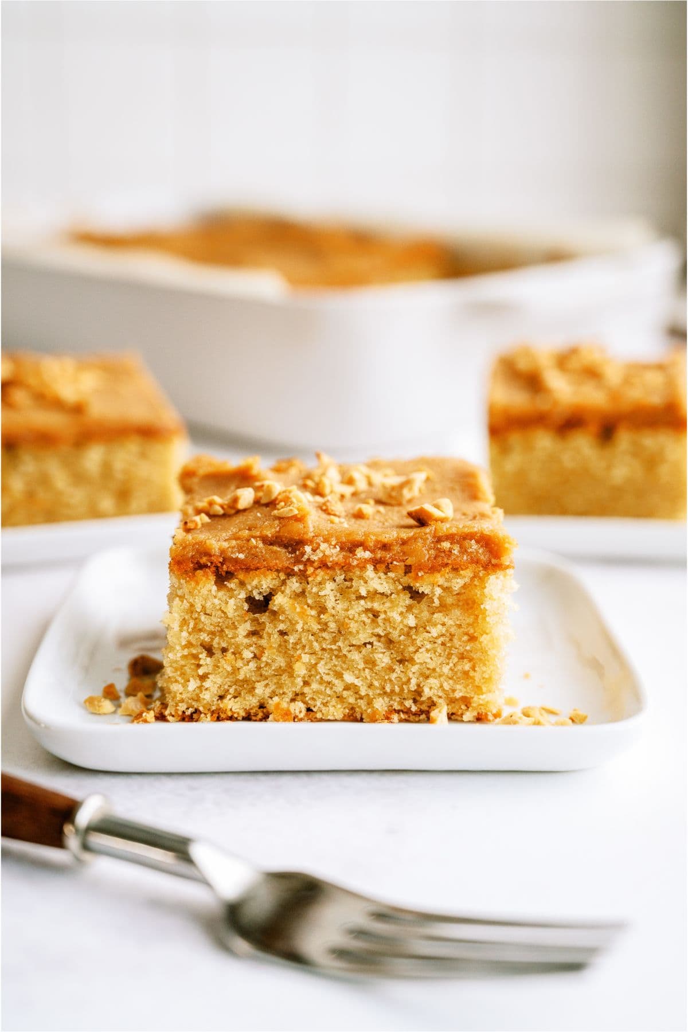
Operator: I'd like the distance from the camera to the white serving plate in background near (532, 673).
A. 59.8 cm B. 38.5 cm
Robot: B
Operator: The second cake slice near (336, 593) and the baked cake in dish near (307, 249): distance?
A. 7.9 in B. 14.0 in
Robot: B
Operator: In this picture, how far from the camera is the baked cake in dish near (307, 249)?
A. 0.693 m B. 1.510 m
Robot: A
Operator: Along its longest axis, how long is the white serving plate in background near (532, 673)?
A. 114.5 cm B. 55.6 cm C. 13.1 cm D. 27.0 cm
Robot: C
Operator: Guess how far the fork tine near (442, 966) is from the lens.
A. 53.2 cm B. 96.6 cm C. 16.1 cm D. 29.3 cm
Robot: D
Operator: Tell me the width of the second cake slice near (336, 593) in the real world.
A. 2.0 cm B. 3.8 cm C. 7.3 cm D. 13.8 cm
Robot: C
